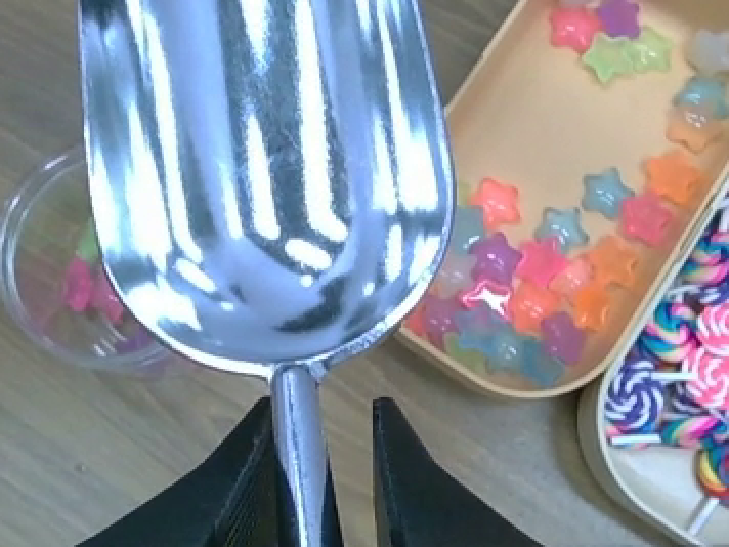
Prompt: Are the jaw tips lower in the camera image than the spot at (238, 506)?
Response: no

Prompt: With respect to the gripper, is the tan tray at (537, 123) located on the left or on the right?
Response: right

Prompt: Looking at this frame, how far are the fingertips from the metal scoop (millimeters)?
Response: roughly 48 millimeters

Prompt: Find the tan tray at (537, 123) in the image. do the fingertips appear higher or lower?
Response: lower

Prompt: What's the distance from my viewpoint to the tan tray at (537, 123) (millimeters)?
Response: roughly 341 millimeters

